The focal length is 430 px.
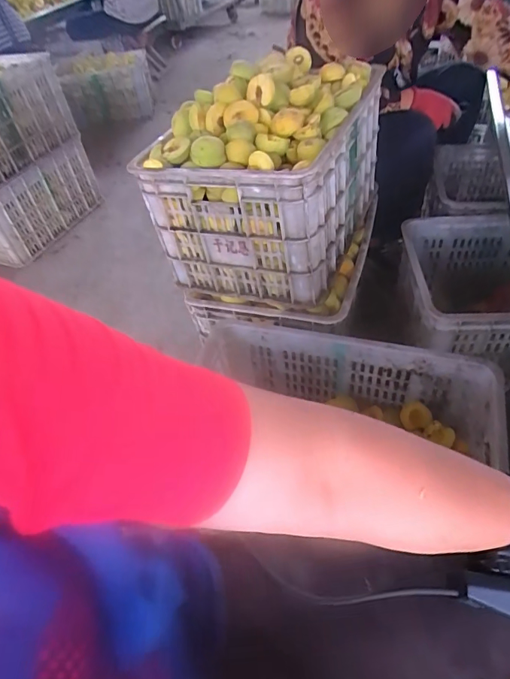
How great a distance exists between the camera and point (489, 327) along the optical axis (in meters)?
0.852

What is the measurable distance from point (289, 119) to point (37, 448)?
2.322ft

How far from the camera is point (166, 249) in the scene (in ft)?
2.973

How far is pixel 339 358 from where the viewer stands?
0.837m

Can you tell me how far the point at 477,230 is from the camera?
1.077 metres

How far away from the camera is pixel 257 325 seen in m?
0.887

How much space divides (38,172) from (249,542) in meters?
1.858

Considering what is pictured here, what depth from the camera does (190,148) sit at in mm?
776

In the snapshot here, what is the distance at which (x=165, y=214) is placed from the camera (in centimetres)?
82.4

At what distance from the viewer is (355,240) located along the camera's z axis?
103.7cm

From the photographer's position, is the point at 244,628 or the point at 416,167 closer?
the point at 244,628

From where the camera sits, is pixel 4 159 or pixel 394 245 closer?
pixel 394 245

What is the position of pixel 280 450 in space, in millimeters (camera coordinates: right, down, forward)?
(15, 65, 253)

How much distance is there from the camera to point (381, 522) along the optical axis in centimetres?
28.3

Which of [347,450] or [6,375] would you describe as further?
[347,450]

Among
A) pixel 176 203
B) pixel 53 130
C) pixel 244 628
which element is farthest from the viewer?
pixel 53 130

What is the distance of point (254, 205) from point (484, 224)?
645mm

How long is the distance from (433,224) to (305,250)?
0.501 meters

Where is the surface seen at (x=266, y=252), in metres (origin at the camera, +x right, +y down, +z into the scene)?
(0.021, -0.159, 0.795)

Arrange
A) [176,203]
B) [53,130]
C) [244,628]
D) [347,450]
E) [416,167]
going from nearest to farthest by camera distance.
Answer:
[347,450]
[244,628]
[176,203]
[416,167]
[53,130]

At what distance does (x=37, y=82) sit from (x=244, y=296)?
1.643 meters

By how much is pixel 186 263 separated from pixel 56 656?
30.31 inches

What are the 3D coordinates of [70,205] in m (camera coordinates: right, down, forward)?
(-0.850, -0.618, 2.000)
